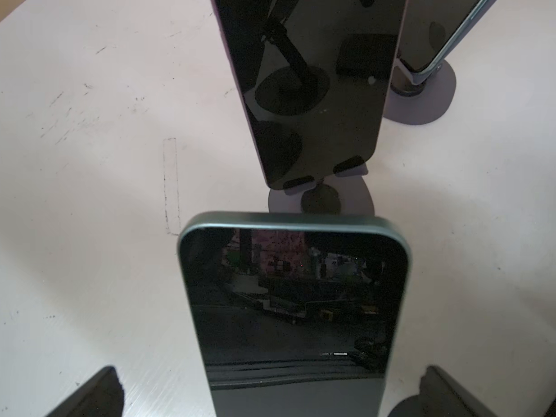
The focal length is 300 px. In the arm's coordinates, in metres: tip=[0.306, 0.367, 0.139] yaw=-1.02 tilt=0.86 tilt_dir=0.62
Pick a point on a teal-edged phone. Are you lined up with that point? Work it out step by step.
Teal-edged phone: pixel (296, 322)
Spot straight below the gripper: (273, 374)
Error right in the picture ≈ 0.009 m
Error up in the picture ≈ 0.017 m
Picture right, in the arm's axes = (cos(yaw), sin(yaw)) = (cos(-1.02), sin(-1.02)) = (0.523, -0.852)
Picture up, in the arm's axes = (-sin(yaw), cos(yaw)) = (0.852, 0.523)
Move = error right × picture right + error up × picture up = 0.009 × (0.523, -0.852) + 0.017 × (0.852, 0.523) = (0.019, 0.001) m
New position = tip + move = (0.306, 0.367) + (0.019, 0.001) = (0.325, 0.368) m
Length of the move = √(0.019² + 0.001²) = 0.019 m
Lined up (within 0.02 m)? 0.019 < 0.02, so yes
